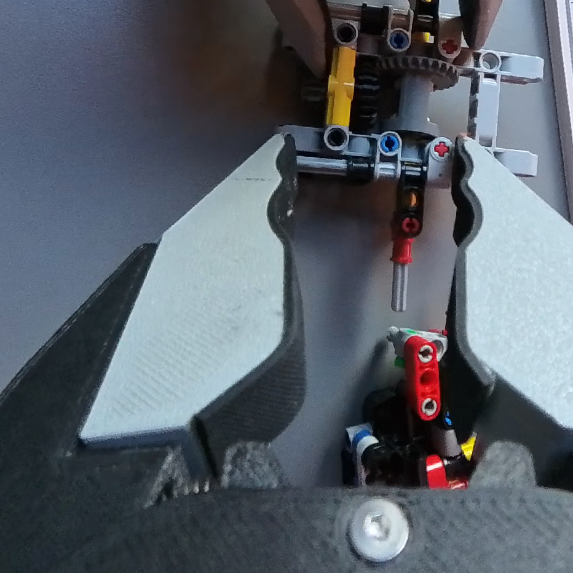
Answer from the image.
Question: Which is at a greater distance from the camera, the surface at <154, 312> or the surface at <61, 150>?
Answer: surface at <61, 150>

Question: Need depth of the surface at <151, 223> from the camera. Report lengths in centimetres. Just the number.
Answer: 15.7

Question: depth of the surface at <241, 4>
Report lengths in centimetres. Just the number.
Answer: 14.9

Question: Camera-to-surface at <91, 156> range (centimetres)? Just the number.
Answer: 15.1

Question: How far is the surface at <61, 150> from the surface at <151, 223> (centimetres)? Just the number.
Answer: 3.2

Question: Which sits in front relative to the camera, the surface at <468, 179> or the surface at <90, 19>?
Answer: surface at <468, 179>

